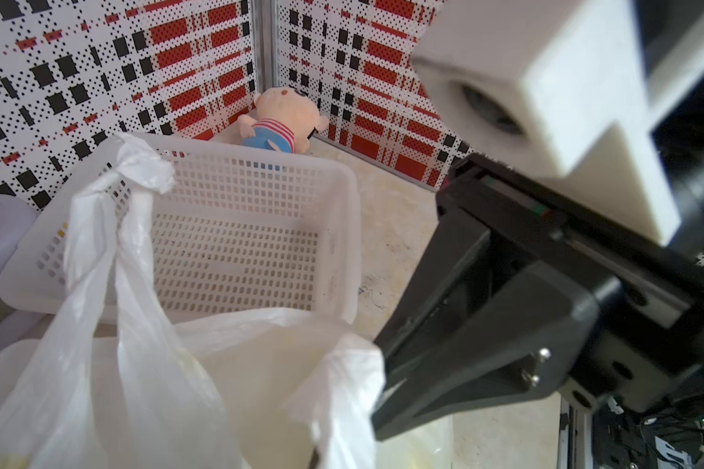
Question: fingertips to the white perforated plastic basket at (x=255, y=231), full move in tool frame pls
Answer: 12.9 centimetres left, 9.2 centimetres down, 41.0 centimetres forward

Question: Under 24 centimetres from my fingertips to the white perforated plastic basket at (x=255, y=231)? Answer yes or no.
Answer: No

